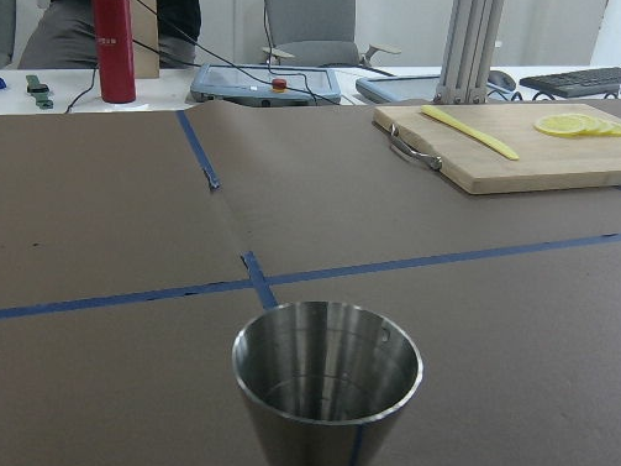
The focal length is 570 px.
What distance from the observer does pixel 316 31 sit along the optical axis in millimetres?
2479

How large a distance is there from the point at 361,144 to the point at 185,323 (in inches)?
14.61

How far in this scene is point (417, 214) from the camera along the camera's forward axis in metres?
0.501

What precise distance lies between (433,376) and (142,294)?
186 millimetres

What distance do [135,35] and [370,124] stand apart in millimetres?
725

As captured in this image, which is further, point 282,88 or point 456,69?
point 282,88

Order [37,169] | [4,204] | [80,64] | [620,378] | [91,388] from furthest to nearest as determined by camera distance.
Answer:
[80,64]
[37,169]
[4,204]
[620,378]
[91,388]

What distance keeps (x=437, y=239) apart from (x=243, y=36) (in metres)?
2.336

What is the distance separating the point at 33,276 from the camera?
1.228 ft

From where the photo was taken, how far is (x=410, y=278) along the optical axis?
0.405 m

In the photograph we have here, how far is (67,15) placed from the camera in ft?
5.080

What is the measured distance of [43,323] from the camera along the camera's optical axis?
1.091ft

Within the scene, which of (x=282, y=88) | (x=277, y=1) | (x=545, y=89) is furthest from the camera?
(x=277, y=1)

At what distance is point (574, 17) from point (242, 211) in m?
2.499

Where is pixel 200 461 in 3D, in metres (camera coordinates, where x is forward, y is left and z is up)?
(0.255, 0.049, -0.102)

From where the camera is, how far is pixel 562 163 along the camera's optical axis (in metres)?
0.587

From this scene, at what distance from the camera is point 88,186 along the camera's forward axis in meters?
0.505

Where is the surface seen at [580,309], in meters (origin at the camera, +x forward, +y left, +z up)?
(0.385, -0.180, -0.051)

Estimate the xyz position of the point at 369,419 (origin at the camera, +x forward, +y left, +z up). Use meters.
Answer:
(0.128, -0.013, -0.042)

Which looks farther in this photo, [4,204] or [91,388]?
[4,204]

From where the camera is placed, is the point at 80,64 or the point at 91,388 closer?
the point at 91,388

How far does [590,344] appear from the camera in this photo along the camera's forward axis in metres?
0.353
